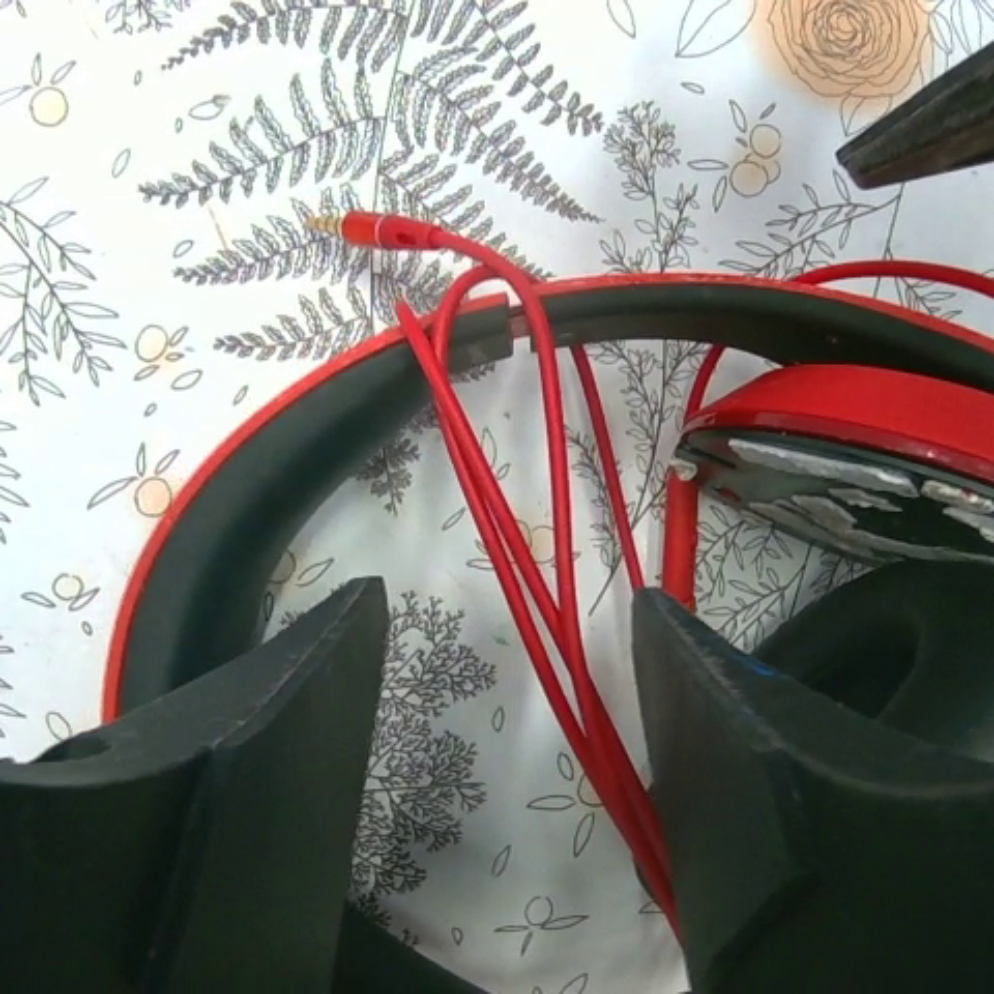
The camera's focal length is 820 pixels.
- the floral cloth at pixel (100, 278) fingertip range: 12 cm
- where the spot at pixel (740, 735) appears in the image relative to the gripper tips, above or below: below
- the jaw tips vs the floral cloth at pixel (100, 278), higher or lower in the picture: lower
